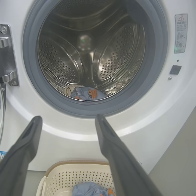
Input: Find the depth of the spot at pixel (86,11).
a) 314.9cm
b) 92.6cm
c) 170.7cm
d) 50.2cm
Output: d
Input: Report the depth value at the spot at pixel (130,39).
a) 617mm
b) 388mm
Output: a
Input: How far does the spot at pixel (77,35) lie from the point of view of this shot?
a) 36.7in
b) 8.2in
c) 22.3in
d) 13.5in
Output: c
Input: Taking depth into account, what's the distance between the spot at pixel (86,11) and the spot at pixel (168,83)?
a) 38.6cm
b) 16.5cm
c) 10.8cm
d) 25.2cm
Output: a
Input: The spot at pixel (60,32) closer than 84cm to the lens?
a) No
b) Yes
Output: b
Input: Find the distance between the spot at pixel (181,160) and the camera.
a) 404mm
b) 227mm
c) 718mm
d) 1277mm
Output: c
